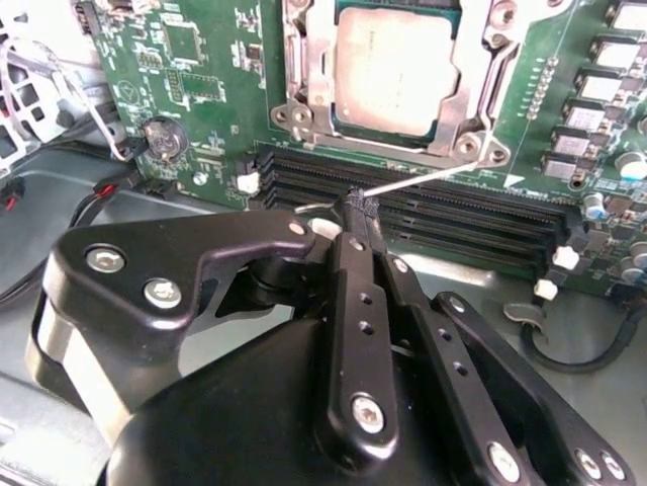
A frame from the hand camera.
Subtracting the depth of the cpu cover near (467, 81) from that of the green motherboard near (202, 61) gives 3.7 centimeters.
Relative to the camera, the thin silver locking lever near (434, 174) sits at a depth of 16.7 centimeters.
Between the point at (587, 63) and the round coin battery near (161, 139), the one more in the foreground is the point at (587, 63).
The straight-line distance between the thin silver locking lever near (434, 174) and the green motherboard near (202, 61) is 11.3 centimeters.
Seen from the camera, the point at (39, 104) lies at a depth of 23.5 centimeters.
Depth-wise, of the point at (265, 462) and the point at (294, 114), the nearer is the point at (265, 462).
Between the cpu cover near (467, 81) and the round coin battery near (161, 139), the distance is 15.1 centimeters.
